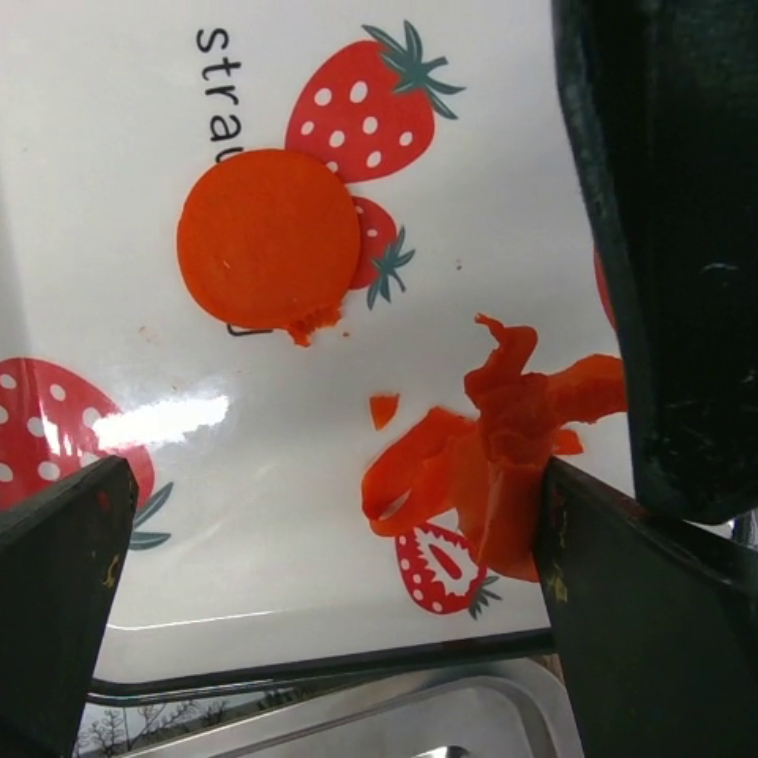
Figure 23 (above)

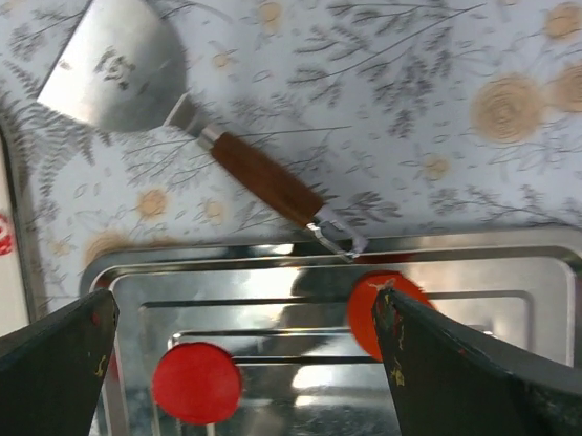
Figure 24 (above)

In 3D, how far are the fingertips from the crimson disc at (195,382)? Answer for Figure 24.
About 200 millimetres
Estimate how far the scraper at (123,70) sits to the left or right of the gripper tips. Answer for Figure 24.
Left: 79 millimetres
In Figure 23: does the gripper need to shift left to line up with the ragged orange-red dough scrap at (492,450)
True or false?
False
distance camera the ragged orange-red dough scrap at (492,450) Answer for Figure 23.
About 131 millimetres
